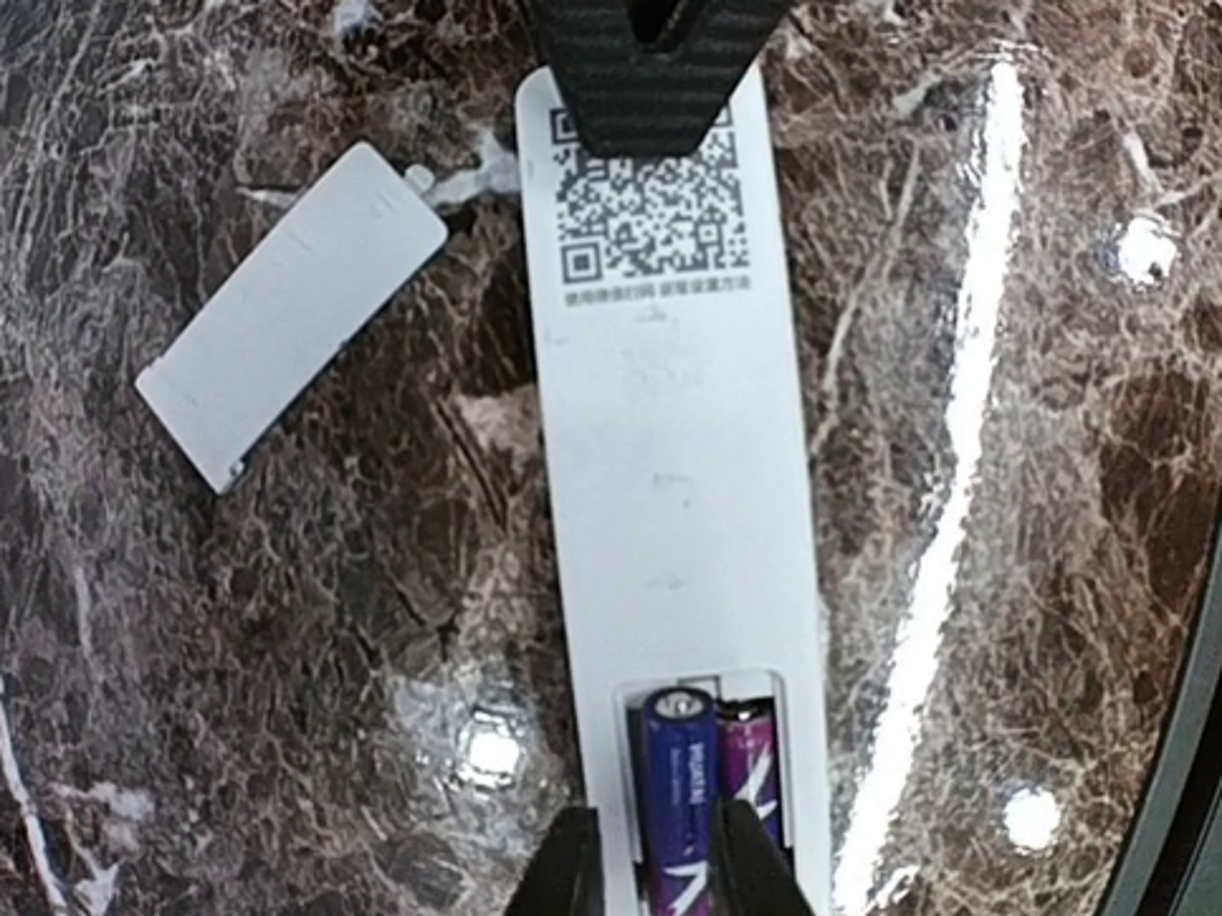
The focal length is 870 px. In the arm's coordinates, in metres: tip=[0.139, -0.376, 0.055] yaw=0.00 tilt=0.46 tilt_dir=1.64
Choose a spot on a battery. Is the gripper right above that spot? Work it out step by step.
Battery: at (676, 714)
Going straight down, the gripper lands at: (660, 781)
Error right in the picture ≈ 0.002 m
Error up in the picture ≈ 0.010 m
Picture right, in the arm's axes = (cos(yaw), sin(yaw)) = (cos(0.00), sin(0.00)) = (1.000, 0.000)
Picture up, in the arm's axes = (-sin(yaw), cos(yaw)) = (0.000, 1.000)
Move = error right × picture right + error up × picture up = 0.002 × (1.000, 0.000) + 0.010 × (0.000, 1.000) = (0.002, 0.010) m
Target = tip + move = (0.139, -0.376) + (0.002, 0.010) = (0.141, -0.366) m
Length of the move = √(0.002² + 0.010²) = 0.010 m
Lined up (within 0.02 m)? 0.010 < 0.02, so yes
